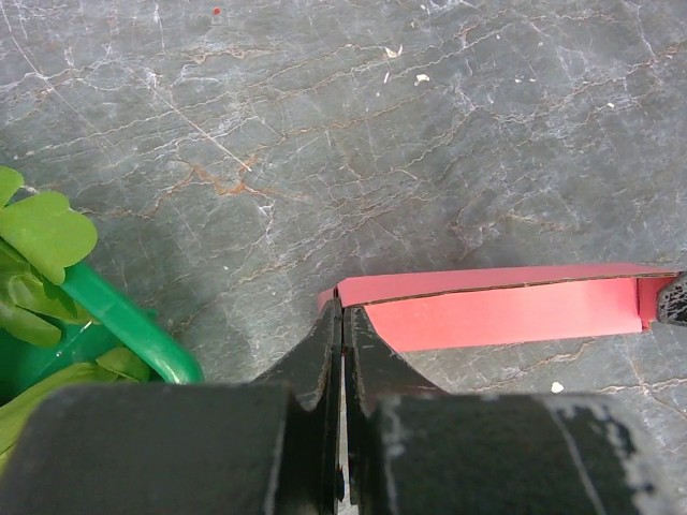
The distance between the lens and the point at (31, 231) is fifteen centimetres.
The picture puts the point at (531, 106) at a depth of twenty-seven centimetres.
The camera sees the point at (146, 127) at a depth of twenty-three centimetres.
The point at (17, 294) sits nineteen centimetres from the camera.
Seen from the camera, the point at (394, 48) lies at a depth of twenty-six centimetres.
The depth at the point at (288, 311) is twenty-three centimetres.
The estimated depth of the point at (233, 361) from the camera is twenty-two centimetres.
